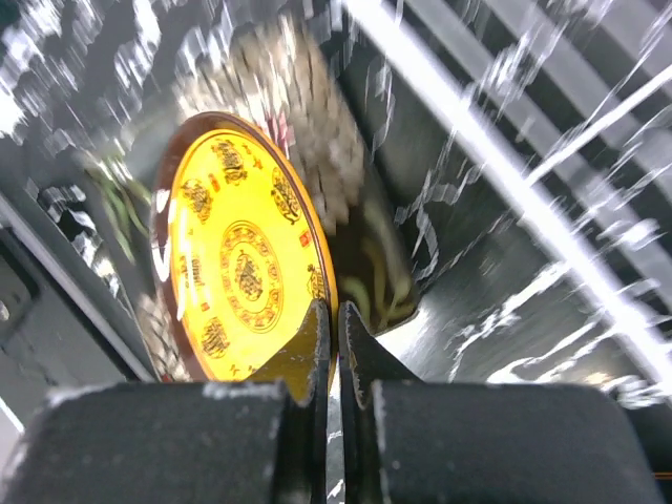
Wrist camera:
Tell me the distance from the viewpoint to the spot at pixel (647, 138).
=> Roughly 8.6 inches.
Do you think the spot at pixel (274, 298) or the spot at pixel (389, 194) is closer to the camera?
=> The spot at pixel (274, 298).
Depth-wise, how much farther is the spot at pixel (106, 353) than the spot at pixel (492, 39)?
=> Roughly 3.9 inches.
